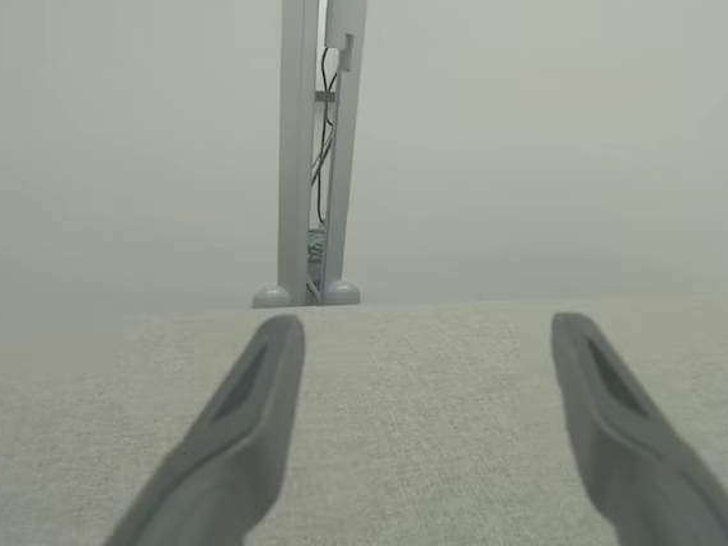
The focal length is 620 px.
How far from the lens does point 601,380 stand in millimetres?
85

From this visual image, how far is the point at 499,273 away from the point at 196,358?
47.5 cm

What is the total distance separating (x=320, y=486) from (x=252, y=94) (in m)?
0.43

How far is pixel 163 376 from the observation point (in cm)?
31.2

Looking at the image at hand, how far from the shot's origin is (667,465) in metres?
0.07

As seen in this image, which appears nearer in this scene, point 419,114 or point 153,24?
point 153,24

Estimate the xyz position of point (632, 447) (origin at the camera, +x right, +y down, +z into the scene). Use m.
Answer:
(0.032, 0.021, 0.071)

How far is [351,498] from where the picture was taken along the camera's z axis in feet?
0.78

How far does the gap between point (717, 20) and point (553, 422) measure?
0.57 metres

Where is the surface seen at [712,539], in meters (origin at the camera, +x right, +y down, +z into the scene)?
(0.035, 0.027, 0.058)

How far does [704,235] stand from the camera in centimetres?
75.8

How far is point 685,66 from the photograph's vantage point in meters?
0.65

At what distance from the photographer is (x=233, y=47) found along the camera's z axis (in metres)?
0.57

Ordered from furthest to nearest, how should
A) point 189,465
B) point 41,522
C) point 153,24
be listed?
point 153,24 → point 41,522 → point 189,465

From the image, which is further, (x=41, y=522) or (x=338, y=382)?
(x=338, y=382)

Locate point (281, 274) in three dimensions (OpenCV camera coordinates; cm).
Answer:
(-8.5, 0.2, 67.9)

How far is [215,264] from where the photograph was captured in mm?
656

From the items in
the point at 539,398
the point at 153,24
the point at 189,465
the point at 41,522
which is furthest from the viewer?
the point at 153,24

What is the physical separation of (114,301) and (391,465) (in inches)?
18.65

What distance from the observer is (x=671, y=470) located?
2.64 inches

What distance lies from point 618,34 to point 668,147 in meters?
0.15

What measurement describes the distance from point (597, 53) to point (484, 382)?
18.10 inches

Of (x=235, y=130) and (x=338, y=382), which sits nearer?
(x=338, y=382)
